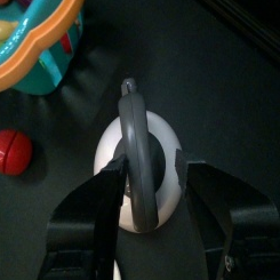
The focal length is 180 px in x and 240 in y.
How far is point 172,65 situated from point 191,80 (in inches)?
1.32

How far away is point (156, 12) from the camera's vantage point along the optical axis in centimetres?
29.6

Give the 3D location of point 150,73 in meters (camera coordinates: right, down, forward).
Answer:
(0.016, -0.077, 0.278)

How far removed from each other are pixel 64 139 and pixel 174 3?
242 millimetres

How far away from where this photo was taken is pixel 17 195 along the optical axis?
24.9cm

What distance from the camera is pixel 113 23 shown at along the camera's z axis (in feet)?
0.961

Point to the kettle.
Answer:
(143, 170)

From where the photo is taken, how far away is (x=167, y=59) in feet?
0.924

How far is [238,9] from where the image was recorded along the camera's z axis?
28.7 centimetres

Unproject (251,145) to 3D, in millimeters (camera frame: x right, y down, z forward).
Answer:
(165, 6, 259)

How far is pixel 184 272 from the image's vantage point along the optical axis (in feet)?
0.762

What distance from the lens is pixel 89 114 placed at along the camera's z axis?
0.877 feet

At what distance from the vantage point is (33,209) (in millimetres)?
246

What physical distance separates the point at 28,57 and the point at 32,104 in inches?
5.12

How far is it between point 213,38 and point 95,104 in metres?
0.205
